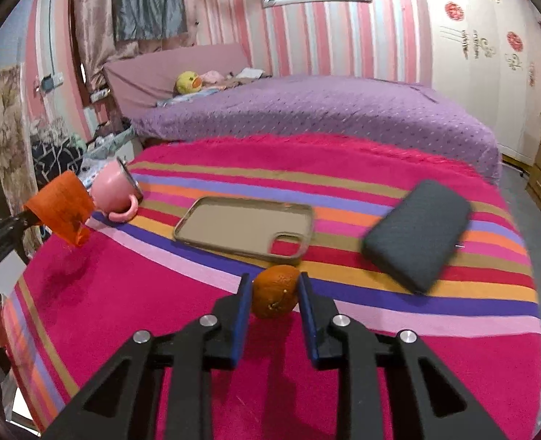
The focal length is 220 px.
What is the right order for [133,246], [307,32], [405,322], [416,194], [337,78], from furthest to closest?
[307,32] → [337,78] → [133,246] → [416,194] → [405,322]

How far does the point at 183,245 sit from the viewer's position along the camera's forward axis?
223mm

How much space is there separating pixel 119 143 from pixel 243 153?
1.272 m

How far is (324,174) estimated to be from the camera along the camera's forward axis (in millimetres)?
272

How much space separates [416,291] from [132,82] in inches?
76.48

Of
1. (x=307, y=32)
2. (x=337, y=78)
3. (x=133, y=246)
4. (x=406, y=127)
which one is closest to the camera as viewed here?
(x=133, y=246)

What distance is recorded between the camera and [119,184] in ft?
0.843

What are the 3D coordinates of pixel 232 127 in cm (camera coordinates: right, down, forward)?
(-18.0, -43.3, 97.8)

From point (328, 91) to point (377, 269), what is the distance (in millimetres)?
1147

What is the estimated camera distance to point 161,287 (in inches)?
7.19

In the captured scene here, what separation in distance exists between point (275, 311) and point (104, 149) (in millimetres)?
1447

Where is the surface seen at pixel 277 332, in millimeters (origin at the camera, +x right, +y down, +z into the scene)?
(4, 78, 142)

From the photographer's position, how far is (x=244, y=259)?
19.9 cm

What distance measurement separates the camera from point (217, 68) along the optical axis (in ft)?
6.647

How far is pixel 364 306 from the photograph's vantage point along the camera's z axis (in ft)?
0.482

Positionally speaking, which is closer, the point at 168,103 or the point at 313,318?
the point at 313,318

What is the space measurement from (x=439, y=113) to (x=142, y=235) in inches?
41.64

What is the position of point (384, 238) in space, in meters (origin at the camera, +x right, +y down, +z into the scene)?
(0.097, 0.016, 0.175)

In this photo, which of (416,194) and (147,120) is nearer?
(416,194)

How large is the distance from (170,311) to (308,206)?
0.551ft

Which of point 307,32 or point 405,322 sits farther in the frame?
point 307,32

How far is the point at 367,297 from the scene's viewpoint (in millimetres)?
152

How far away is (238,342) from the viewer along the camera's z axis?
0.071 meters
